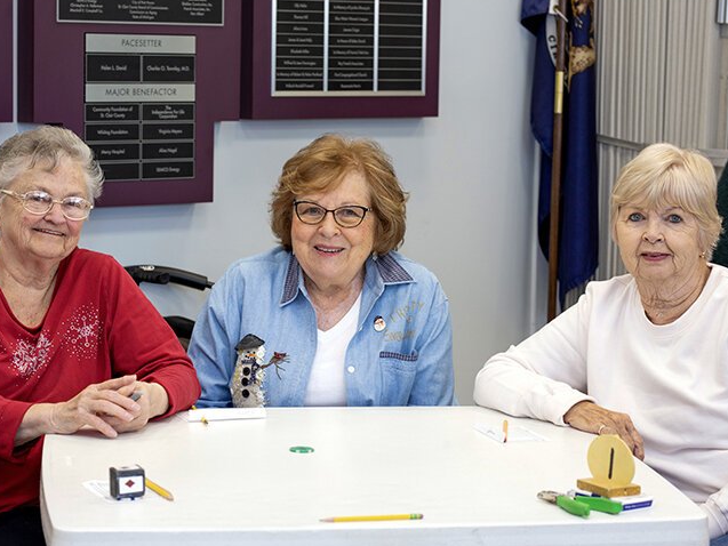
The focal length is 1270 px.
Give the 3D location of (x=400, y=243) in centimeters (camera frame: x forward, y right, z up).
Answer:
(287, 8, 7)

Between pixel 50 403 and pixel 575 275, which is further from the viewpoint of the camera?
pixel 575 275

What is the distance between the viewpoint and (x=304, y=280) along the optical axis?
2.77 meters

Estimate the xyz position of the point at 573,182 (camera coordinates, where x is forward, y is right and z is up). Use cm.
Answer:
(435, 71, 31)

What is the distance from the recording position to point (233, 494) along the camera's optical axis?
77.2 inches

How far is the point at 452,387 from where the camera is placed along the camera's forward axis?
9.29 feet

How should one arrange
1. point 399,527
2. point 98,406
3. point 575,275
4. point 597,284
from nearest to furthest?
point 399,527, point 98,406, point 597,284, point 575,275

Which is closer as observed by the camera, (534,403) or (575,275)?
(534,403)

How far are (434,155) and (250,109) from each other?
76cm

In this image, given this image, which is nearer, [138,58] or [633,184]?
[633,184]

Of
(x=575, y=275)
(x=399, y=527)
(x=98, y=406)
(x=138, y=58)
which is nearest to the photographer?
(x=399, y=527)

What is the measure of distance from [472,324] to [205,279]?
1211 millimetres

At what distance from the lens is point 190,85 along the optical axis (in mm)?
3740

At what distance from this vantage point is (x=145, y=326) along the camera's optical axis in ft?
8.49

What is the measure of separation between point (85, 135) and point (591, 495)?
2.09m

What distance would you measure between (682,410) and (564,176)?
205 centimetres

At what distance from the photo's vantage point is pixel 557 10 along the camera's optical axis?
4.26 metres

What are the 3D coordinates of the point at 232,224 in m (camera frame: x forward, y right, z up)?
(3.96, -0.41, 0.15)

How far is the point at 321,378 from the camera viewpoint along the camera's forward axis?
2705 mm

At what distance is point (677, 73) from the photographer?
3.90m

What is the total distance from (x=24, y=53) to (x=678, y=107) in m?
1.94

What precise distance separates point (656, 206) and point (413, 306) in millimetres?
576

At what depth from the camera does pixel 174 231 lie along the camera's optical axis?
386 centimetres
